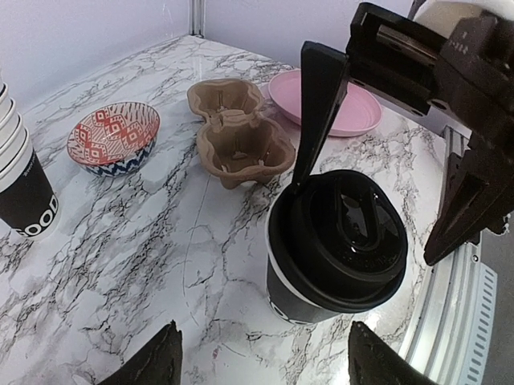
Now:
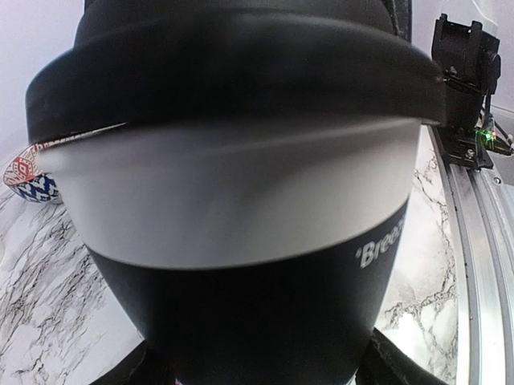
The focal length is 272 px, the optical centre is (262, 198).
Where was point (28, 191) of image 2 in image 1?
[95, 170]
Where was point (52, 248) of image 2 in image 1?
[113, 223]
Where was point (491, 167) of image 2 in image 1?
[476, 243]
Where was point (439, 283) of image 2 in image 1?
[394, 328]
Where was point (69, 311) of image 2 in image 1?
[133, 287]
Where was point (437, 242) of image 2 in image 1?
[405, 298]
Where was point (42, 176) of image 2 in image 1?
[113, 163]
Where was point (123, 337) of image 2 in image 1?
[179, 315]
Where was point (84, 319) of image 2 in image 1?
[147, 296]
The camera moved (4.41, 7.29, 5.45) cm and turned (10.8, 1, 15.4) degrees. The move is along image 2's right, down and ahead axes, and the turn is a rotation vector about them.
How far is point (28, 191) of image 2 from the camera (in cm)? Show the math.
Match in image 1: (95, 170)
Lens distortion: too large to triangulate
Depth by eye ~ 19.2 cm
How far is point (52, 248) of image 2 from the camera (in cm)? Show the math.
Match in image 1: (113, 223)
Lens distortion: too large to triangulate
Depth by eye ~ 19.4 cm
